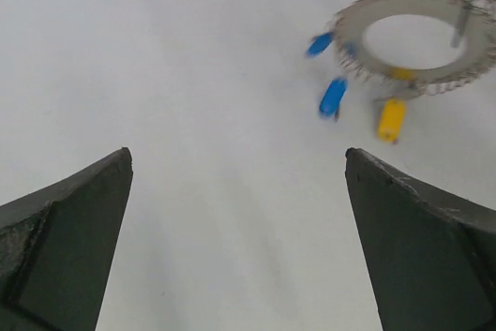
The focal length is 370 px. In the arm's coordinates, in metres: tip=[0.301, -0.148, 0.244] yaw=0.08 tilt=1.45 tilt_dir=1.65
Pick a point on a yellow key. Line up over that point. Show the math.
Yellow key: at (393, 112)
Where the gripper would land: (245, 263)
Error right in the image ≈ 0.166 m
Error up in the image ≈ 0.152 m
Image right, in the arm's axes = (cos(yaw), sin(yaw)) = (cos(0.08), sin(0.08)) = (0.997, 0.080)
Image up, in the arm's axes = (-sin(yaw), cos(yaw)) = (-0.080, 0.997)
Move = error right × image right + error up × image up = 0.166 × (0.997, 0.080) + 0.152 × (-0.080, 0.997) = (0.153, 0.165) m
Goal = tip + move = (0.301, -0.148) + (0.153, 0.165) = (0.454, 0.017) m
Length of the move = √(0.153² + 0.165²) = 0.225 m
Already lined up (within 0.02 m)? 0.225 ≥ 0.02, so no
